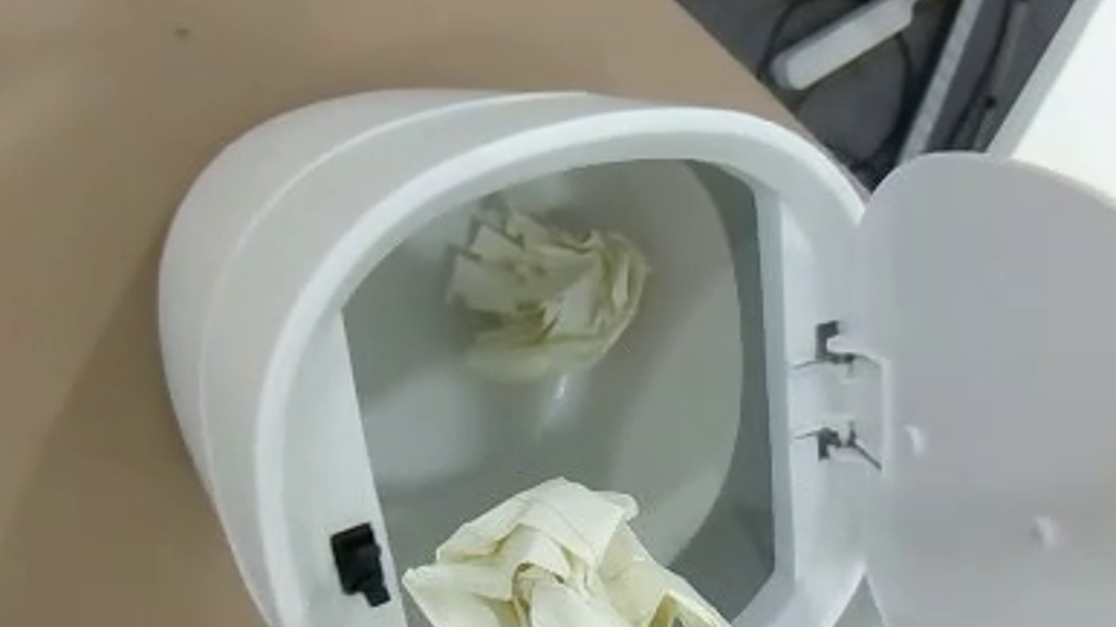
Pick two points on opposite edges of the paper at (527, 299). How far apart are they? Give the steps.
Actual size ≈ 5.0 cm
Endpoints: (452, 283), (627, 322)
Apparent size = √((627 - 452)² + (322 - 283)²) = 179 px
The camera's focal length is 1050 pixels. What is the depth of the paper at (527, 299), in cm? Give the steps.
Depth = focal length · actual size / apparent size = 1050 · 5.0 / 179 = 29.3 cm
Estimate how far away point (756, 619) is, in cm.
23.2
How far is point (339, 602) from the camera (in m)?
0.172
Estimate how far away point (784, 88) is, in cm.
139.9
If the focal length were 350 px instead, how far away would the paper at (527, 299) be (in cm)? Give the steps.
Depth = focal length · actual size / apparent size = 350 · 5.0 / 179 = 9.8 cm
